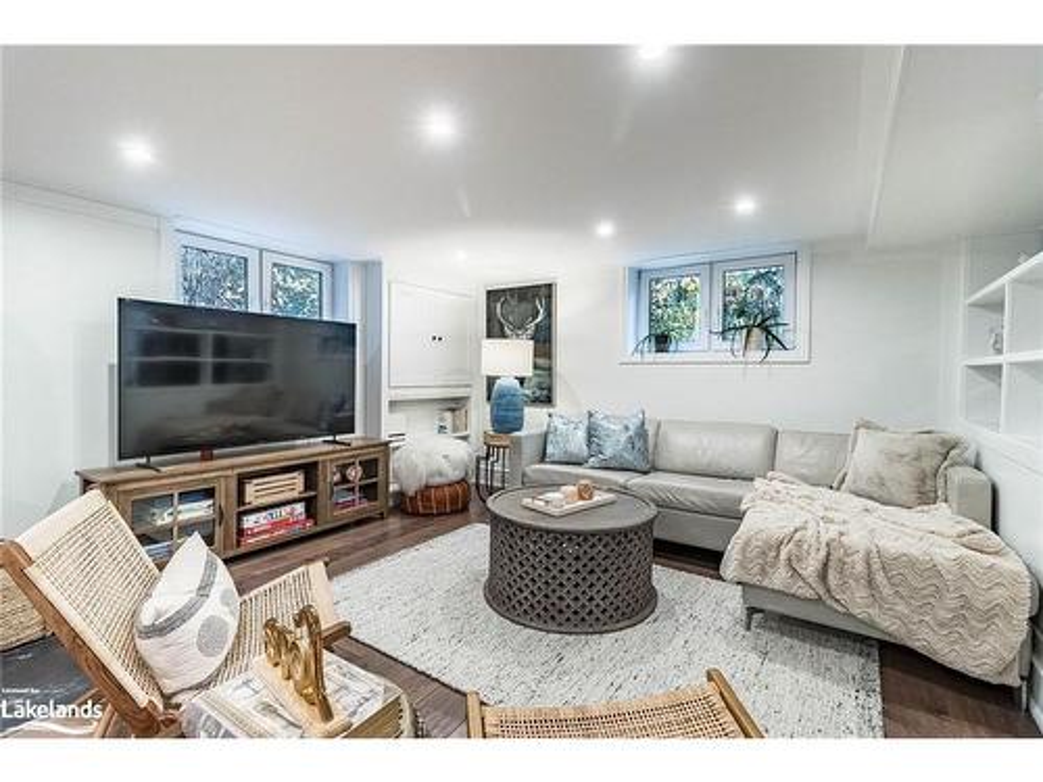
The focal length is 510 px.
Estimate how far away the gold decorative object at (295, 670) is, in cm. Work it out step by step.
Edge pixels: (306, 605), (322, 722)
True size ≈ 25.3 cm
Size in pixels = √((322 - 306)² + (722 - 605)²) = 118 px
Distance = focal length · true size / size in pixels = 510 · 25.3 / 118 = 109.3 cm
